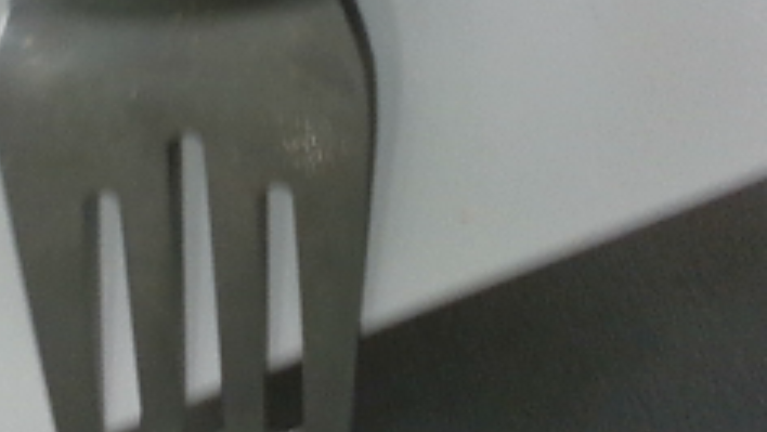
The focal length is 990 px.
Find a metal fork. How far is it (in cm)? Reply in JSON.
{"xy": [167, 21], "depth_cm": 8.8}
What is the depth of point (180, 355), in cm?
13.3
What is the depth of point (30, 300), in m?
0.126
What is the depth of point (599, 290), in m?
0.326
